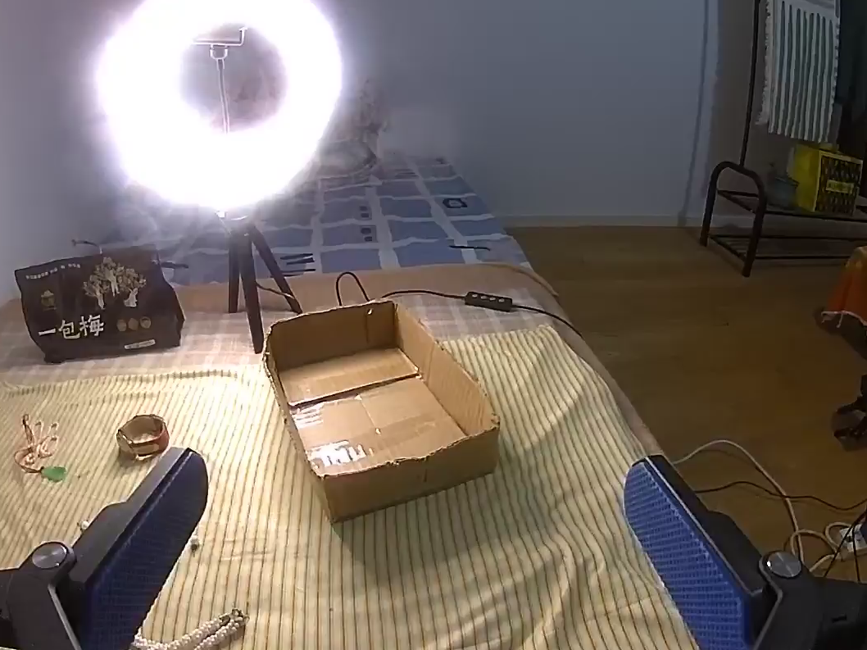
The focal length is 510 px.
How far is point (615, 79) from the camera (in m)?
1.81
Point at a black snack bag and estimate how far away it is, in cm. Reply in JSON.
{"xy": [114, 302], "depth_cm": 61.3}
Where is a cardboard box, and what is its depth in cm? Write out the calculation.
Position in the image: (388, 420)
Endpoints: (291, 433), (461, 367)
Apparent size = sqrt((461 - 291)**2 + (433 - 367)**2) = 182 px
Physical size ~ 19.0 cm
Distance = focal length * physical size / apparent size = 510 * 19.0 / 182 = 53.2 cm
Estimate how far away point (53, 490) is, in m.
0.41
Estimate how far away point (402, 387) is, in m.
0.57
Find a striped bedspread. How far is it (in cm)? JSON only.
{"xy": [487, 635], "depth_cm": 30.6}
